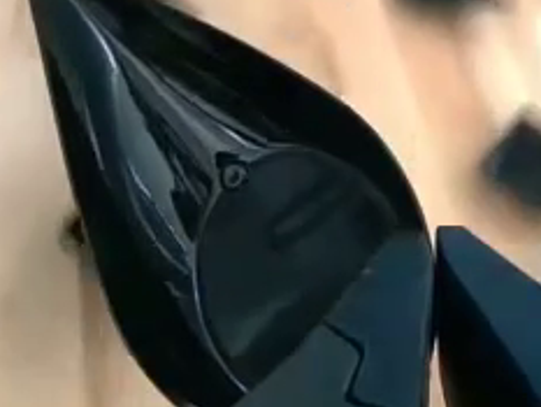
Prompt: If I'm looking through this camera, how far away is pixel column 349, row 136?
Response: 127 millimeters

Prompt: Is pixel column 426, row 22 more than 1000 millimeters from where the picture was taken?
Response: no

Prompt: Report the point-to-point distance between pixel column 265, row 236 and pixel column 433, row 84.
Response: 408 millimeters

